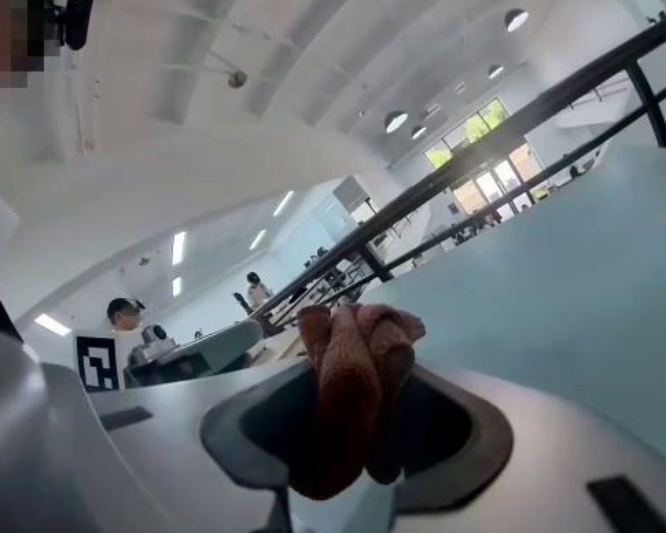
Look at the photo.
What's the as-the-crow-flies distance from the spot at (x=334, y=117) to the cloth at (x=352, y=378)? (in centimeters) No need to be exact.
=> About 533 centimeters.
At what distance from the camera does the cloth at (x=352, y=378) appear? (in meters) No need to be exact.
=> Around 0.07 meters.
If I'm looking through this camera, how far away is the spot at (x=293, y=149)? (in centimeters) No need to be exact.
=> Depth: 348 centimeters.
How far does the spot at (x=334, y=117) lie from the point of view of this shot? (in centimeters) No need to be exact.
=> 411 centimeters, roughly.
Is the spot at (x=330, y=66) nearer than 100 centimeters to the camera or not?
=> no
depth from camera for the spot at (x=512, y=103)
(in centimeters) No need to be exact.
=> 355 centimeters.
